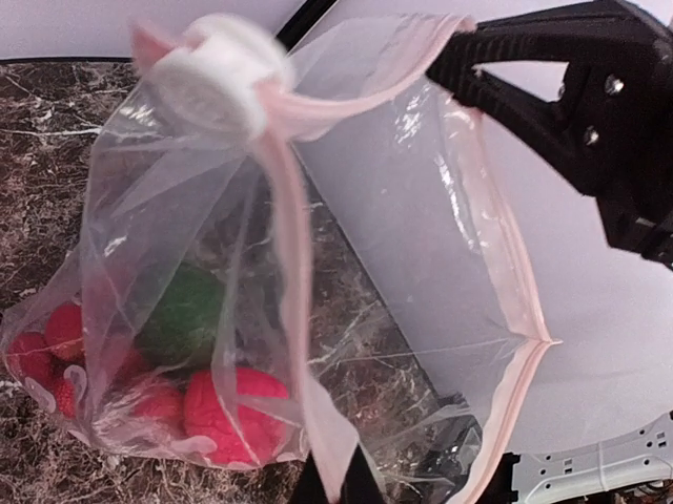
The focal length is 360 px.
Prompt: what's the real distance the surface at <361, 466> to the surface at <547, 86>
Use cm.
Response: My estimate is 52.3 cm.

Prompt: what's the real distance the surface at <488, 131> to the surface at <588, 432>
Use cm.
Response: My estimate is 53.9 cm.

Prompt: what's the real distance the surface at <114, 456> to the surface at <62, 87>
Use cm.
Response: My estimate is 40.7 cm.

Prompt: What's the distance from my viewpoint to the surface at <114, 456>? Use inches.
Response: The surface at <114, 456> sits about 8.7 in away.

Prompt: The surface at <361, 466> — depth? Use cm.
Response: I'd say 7.1 cm.

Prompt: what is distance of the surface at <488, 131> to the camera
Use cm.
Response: Somewhere near 46.4 cm.

